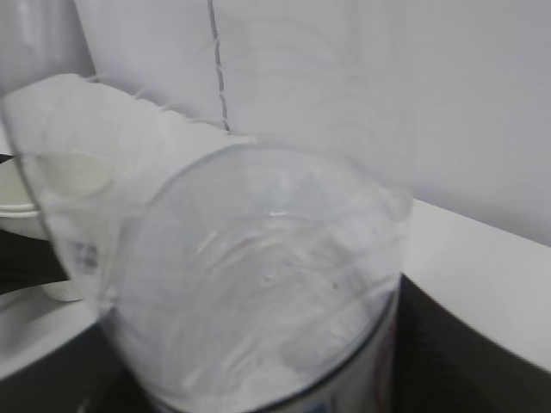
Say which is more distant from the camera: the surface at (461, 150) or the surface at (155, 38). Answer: The surface at (155, 38)
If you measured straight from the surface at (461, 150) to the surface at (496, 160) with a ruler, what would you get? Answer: 2.6 cm
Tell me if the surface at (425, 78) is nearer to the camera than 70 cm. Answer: Yes
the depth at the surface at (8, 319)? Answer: 30.2 cm
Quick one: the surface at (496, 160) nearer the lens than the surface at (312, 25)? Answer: Yes
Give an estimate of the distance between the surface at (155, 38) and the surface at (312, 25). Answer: 25.6 cm
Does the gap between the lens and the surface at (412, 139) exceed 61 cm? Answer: No
